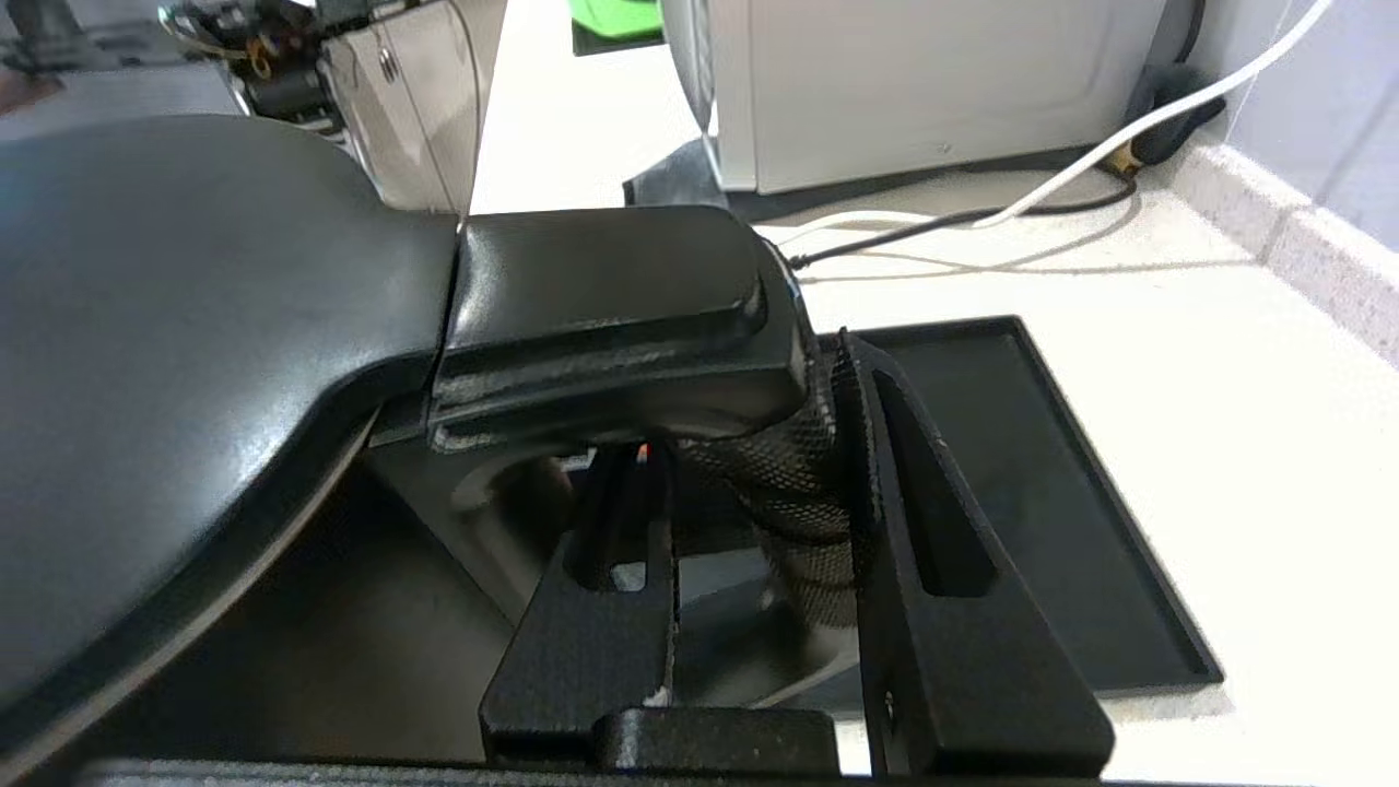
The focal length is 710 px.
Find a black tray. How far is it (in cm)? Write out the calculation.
Position in the image: (1038, 481)
Endpoints: (940, 326), (1173, 686)
Size in pixels = √((1173 − 940)² + (686 − 326)²) = 429 px
Physical size ≈ 24.2 cm
Distance from the camera = focal length × physical size / size in pixels = 710 × 24.2 / 429 = 40.1 cm
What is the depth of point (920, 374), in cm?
44.6
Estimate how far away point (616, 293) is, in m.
0.078
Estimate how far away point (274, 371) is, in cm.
7.2
